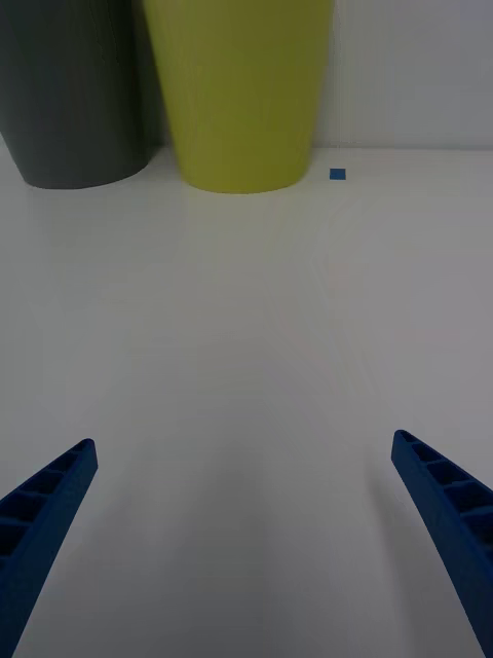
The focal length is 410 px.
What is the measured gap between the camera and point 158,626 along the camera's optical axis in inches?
5.51

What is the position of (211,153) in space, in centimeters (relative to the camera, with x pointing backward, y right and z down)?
(-41.8, -3.2, -18.5)

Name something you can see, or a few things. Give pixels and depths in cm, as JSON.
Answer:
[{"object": "gray bin", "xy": [71, 93], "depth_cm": 40.3}, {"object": "light green bin", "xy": [241, 93], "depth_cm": 37.2}]

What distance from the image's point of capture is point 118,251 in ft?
1.145

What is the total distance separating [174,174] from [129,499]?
1.372 ft

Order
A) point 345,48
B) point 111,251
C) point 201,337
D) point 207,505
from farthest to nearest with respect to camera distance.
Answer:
point 345,48, point 111,251, point 201,337, point 207,505

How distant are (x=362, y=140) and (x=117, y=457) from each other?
533 mm

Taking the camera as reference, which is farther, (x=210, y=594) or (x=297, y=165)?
(x=297, y=165)

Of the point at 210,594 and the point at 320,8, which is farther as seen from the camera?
the point at 320,8

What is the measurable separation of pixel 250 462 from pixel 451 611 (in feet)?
0.306

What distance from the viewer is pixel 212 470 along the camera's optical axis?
0.610 ft

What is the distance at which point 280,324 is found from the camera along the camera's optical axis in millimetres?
267

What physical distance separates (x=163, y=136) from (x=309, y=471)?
1.786 feet

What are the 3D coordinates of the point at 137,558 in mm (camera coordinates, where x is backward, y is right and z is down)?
(-157, -41, 89)

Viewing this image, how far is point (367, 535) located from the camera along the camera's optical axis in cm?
16.2

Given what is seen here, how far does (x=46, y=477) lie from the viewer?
11.9cm

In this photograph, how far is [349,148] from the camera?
1.828 feet

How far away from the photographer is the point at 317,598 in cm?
14.5
